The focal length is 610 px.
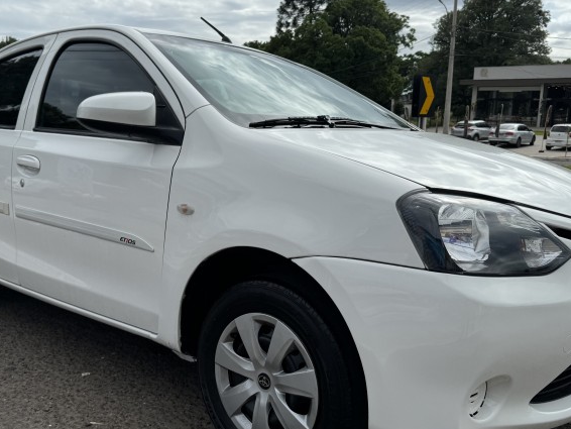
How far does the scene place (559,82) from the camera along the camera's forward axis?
52716mm

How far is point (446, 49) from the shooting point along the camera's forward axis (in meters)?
70.8

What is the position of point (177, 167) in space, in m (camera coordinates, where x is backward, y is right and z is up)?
(-2.39, -0.43, 0.19)

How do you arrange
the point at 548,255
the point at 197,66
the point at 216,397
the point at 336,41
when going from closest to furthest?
the point at 548,255
the point at 216,397
the point at 197,66
the point at 336,41

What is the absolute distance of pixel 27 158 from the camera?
3.04m

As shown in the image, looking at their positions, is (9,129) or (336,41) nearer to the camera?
(9,129)

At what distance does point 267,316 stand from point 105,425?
101 cm

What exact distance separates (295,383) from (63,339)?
1985 mm

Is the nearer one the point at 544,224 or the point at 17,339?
the point at 544,224

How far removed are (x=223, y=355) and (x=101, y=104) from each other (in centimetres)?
110

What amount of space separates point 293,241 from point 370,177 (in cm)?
33

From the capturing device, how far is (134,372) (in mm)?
3107

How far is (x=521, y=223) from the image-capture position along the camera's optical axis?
6.29 feet

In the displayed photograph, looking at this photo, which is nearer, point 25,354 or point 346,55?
point 25,354

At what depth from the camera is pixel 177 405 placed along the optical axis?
2.78 meters

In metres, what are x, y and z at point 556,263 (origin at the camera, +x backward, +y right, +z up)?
(-1.90, 0.84, -0.15)

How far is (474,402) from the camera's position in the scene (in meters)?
1.84

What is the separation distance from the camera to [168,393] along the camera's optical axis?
2894mm

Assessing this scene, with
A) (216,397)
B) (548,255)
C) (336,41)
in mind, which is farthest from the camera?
(336,41)

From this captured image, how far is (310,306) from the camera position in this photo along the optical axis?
78.8 inches

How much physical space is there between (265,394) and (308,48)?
50.7m

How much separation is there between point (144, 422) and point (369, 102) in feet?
7.25

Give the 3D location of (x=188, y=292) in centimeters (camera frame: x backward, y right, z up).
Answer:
(-238, -38, -31)
